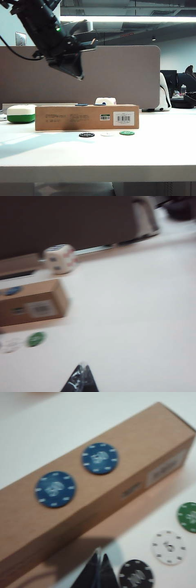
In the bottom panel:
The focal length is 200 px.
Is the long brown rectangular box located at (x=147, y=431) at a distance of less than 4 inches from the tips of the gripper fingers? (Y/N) N.
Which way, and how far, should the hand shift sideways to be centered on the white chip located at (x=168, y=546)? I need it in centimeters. Right by 6.6 centimeters.
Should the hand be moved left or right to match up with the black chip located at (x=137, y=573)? Right.
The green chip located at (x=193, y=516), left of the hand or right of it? Right.
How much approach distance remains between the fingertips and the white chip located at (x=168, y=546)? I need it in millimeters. 108 millimeters.
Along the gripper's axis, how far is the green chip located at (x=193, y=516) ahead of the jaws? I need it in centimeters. 13.8 centimeters.
